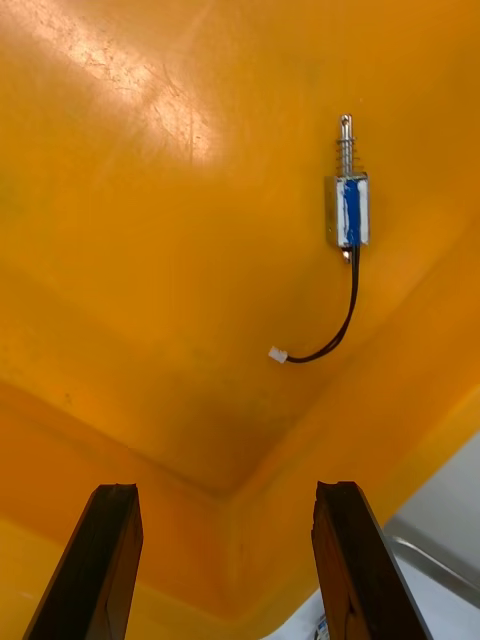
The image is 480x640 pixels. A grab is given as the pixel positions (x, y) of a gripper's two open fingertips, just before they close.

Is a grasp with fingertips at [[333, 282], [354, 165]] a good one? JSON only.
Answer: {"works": false, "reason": "too_narrow"}

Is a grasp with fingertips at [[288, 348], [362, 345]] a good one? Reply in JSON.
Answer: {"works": false, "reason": "slips"}

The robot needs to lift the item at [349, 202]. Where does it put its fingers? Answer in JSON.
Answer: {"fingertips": [[302, 249], [380, 253]]}

